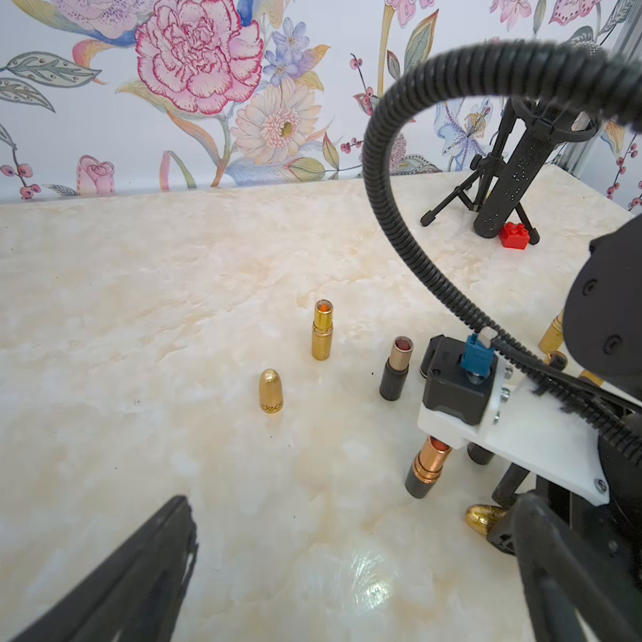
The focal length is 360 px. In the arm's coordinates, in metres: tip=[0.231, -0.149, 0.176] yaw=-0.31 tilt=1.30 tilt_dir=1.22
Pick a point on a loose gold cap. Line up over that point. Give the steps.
Loose gold cap: at (270, 391)
Going straight down, the gripper lands at: (319, 631)
Error right in the picture: about -0.049 m
Error up in the picture: about 0.134 m
Picture right, in the arm's axes = (cos(yaw), sin(yaw)) = (cos(-0.31), sin(-0.31)) = (0.952, -0.305)
Picture up, in the arm's axes = (-sin(yaw), cos(yaw)) = (0.305, 0.952)
Move = error right * picture right + error up * picture up = -0.049 * (0.952, -0.305) + 0.134 * (0.305, 0.952) = (-0.006, 0.143) m
Goal = tip + move = (0.231, -0.149) + (-0.006, 0.143) = (0.225, -0.006) m
Distance to move = sqrt((-0.006)^2 + 0.143^2) = 0.143 m
Already lined up (within 0.02 m)? 0.143 >= 0.02, so no
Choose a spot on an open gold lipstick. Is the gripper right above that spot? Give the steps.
Open gold lipstick: at (322, 331)
Going straight down, the gripper lands at: (319, 631)
Error right in the picture: about -0.012 m
Error up in the picture: about 0.188 m
Picture right, in the arm's axes = (cos(yaw), sin(yaw)) = (cos(-0.31), sin(-0.31)) = (0.952, -0.305)
Picture up, in the arm's axes = (-sin(yaw), cos(yaw)) = (0.305, 0.952)
Move = error right * picture right + error up * picture up = -0.012 * (0.952, -0.305) + 0.188 * (0.305, 0.952) = (0.046, 0.183) m
Goal = tip + move = (0.231, -0.149) + (0.046, 0.183) = (0.277, 0.034) m
Distance to move = sqrt(0.046^2 + 0.183^2) = 0.189 m
Lined up (within 0.02 m)? 0.189 >= 0.02, so no
